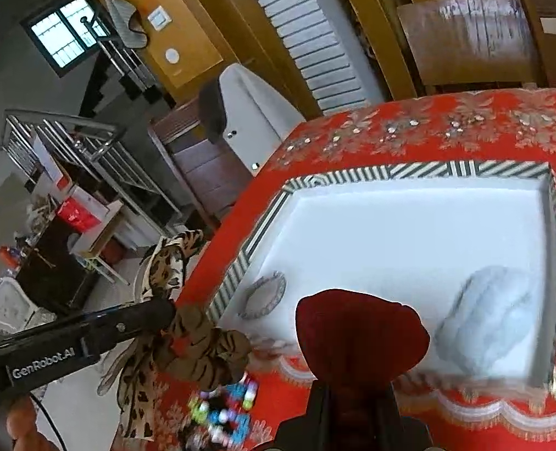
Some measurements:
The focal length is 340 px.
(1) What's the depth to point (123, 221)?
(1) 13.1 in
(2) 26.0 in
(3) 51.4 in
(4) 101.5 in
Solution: (4) 101.5 in
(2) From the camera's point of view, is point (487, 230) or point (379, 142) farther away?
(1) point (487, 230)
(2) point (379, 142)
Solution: (2) point (379, 142)
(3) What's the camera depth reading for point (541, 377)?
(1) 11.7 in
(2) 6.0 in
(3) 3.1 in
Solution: (2) 6.0 in
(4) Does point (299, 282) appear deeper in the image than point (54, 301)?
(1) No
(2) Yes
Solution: (1) No
